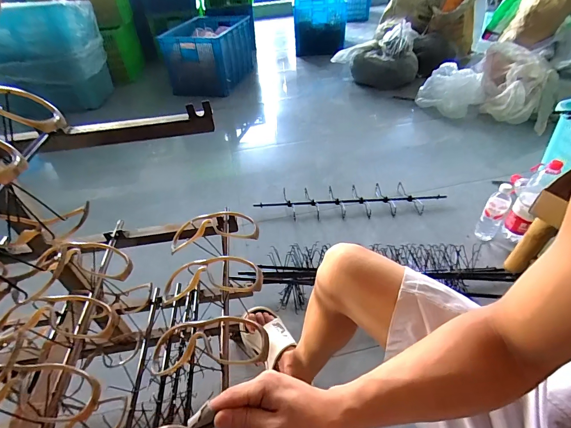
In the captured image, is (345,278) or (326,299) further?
(326,299)

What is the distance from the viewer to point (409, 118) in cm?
164.3

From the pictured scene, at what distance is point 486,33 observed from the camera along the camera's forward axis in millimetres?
2179

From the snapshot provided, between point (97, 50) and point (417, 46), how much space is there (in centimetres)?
188.5

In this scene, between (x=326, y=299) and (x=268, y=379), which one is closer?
(x=268, y=379)

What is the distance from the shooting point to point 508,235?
104.0cm

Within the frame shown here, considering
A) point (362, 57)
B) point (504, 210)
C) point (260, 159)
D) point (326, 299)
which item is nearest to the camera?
point (326, 299)

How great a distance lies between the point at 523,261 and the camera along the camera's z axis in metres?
0.89

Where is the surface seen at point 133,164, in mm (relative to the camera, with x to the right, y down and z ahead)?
(-747, -246, 1593)

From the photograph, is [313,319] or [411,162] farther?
[411,162]

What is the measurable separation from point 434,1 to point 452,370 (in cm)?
242.8

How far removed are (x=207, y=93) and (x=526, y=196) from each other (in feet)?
5.88

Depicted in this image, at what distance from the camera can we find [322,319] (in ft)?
1.79

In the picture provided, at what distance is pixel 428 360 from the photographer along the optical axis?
1.072ft

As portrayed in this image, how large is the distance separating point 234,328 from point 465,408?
0.57 m

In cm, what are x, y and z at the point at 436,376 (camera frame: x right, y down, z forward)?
(14.7, 15.8, 31.5)

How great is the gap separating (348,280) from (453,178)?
139.0 cm

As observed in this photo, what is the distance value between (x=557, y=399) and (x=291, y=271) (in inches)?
24.27

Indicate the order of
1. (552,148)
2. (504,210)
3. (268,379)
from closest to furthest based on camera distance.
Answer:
(268,379), (504,210), (552,148)

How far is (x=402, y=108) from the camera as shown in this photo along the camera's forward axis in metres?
1.70

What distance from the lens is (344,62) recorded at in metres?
1.89

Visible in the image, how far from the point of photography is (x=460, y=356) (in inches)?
12.55

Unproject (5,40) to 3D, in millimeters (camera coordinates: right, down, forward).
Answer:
(-1533, -952, 1771)
